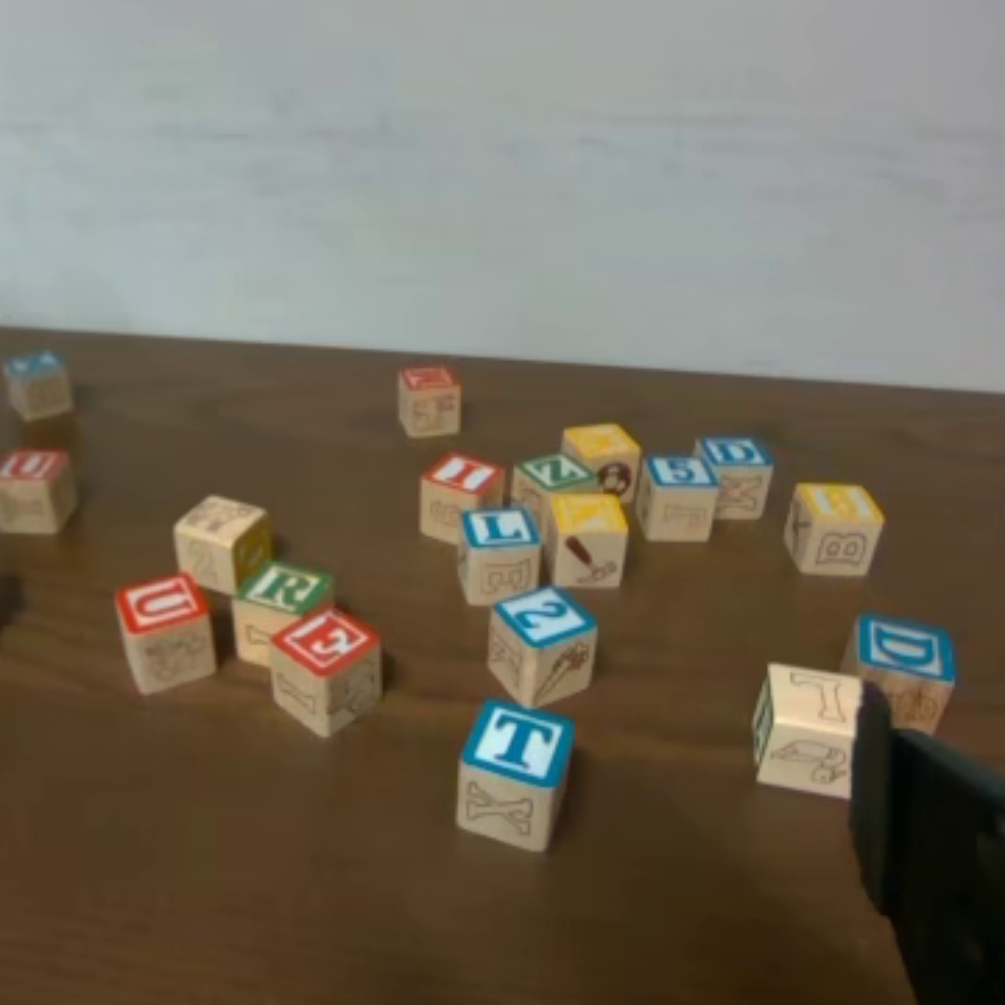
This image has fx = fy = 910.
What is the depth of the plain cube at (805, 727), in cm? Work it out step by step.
Actual size ≈ 3.9 cm
Opposite edges: (799, 787), (811, 670)
Size in the image = √((811 - 799)² + (787 - 670)²) = 118 px
Distance from the camera = focal length · actual size / size in the image = 910 · 3.9 / 118 = 30.1 cm
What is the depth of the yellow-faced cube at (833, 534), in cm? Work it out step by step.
Actual size ≈ 3.9 cm
Opposite edges: (830, 572), (837, 486)
Size in the image = √((837 - 830)² + (572 - 486)²) = 86 px
Distance from the camera = focal length · actual size / size in the image = 910 · 3.9 / 86 = 41.3 cm
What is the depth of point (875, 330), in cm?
56.5
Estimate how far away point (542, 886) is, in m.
0.276
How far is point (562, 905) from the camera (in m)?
0.270
